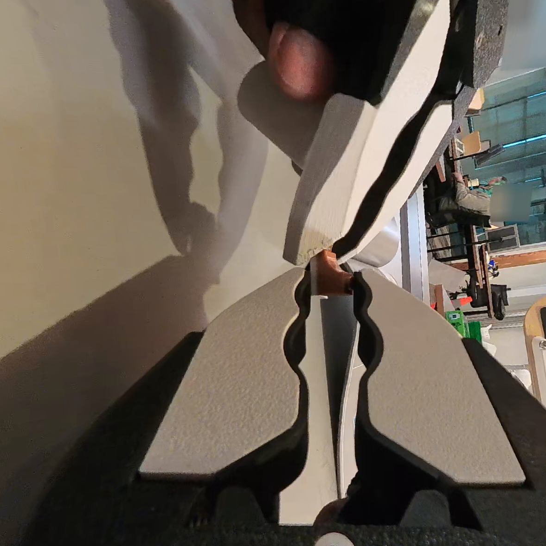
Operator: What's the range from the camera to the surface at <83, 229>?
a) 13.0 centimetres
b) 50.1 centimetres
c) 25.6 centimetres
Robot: a) 13.0 centimetres
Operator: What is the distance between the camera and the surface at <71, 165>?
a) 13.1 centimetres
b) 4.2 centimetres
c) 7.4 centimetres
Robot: a) 13.1 centimetres
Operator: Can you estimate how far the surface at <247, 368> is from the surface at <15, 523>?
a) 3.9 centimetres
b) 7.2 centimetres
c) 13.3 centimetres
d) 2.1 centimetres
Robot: b) 7.2 centimetres
